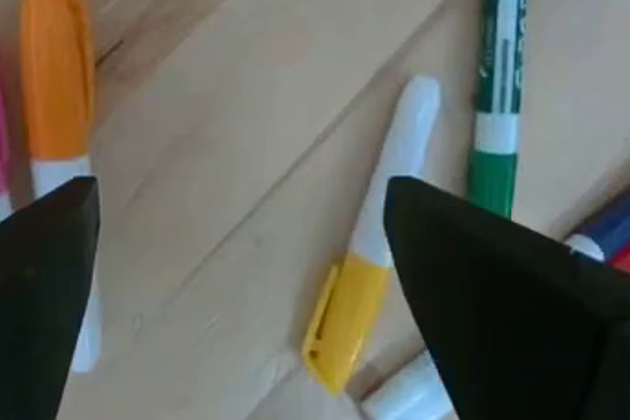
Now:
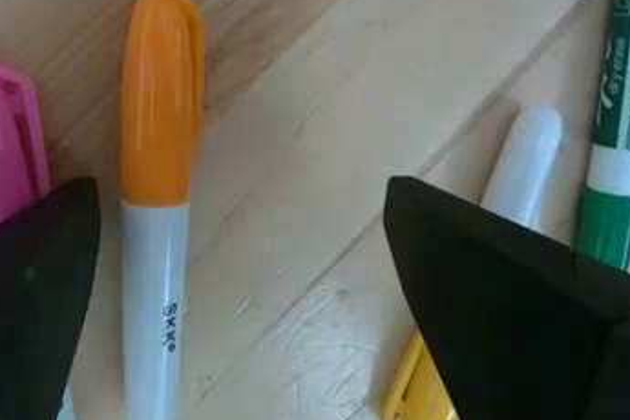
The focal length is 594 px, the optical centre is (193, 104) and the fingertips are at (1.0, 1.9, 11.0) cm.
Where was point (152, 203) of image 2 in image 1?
[52, 157]
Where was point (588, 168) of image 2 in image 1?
[474, 132]
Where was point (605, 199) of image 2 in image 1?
[488, 158]
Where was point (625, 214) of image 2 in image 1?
[505, 171]
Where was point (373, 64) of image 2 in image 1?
[274, 41]
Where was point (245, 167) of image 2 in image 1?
[164, 128]
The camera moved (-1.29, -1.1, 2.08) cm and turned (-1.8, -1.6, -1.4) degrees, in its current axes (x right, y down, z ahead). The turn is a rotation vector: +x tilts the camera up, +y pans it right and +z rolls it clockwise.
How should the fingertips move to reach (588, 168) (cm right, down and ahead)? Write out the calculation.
In image 1: (474, 132)
Lens distortion: small
With the camera's turn undone = (474, 132) rotated by (1.8, 1.6, 1.4) degrees = (494, 121)
Parallax in x = 494 - 588 = -94 px
Pixels from centre = 494 - 193 = 301 px
Depth = (focal length * move right - pixels from centre * move ahead) / parallax = (594 * (-1.29) - 301 * 2.08) / (-94) = (-766.26 - 626.08) / (-94) = -1392.34 / (-94) = 14.8 cm
Right of the camera ≈ 10.0 cm
Down from the camera ≈ 1.6 cm
Offset = (right, down, depth) - fingertips = (10.0, 1.6, 14.8) - (1.0, 1.9, 11.0) = (9.0, -0.3, 3.8) cm
Between the fingers? no
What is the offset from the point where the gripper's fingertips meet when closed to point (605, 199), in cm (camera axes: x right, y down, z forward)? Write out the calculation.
In image 1: (488, 158)
Lens distortion: small
With the camera's turn undone = (488, 158) rotated by (1.8, 1.6, 1.4) degrees = (507, 147)
Parallax in x = 507 - 605 = -98 px
Pixels from centre = 507 - 193 = 314 px
Depth = (focal length * move right - pixels from centre * move ahead) / parallax = (594 * (-1.29) - 314 * 2.08) / (-98) = (-766.26 - 653.12) / (-98) = -1419.38 / (-98) = 14.5 cm
Right of the camera ≈ 10.2 cm
Down from the camera ≈ 2.4 cm
Offset = (right, down, depth) - fingertips = (10.2, 2.4, 14.5) - (1.0, 1.9, 11.0) = (9.2, 0.5, 3.5) cm
Between the fingers? no
